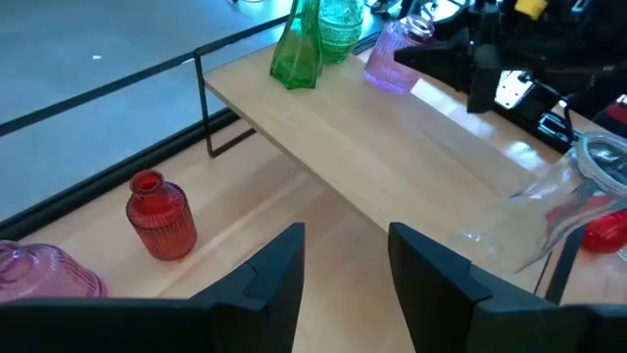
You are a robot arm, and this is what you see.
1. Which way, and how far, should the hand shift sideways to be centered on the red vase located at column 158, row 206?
16.6 centimetres to the left.
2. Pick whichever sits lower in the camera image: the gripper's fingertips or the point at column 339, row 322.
The point at column 339, row 322.
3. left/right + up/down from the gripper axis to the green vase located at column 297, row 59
3.3 centimetres to the left, 6.1 centimetres up.
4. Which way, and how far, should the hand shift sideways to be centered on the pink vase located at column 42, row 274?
23.6 centimetres to the left.
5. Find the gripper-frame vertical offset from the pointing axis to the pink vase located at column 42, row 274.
10.6 centimetres down.
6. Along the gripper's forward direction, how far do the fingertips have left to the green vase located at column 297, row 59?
29.1 centimetres.
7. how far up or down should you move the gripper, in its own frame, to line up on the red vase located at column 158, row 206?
7.5 centimetres down.
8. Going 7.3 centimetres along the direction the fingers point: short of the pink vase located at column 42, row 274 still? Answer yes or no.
Yes.
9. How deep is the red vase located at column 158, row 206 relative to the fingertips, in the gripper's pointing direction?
18.5 centimetres.
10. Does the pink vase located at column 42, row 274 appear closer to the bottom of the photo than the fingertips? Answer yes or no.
Yes.
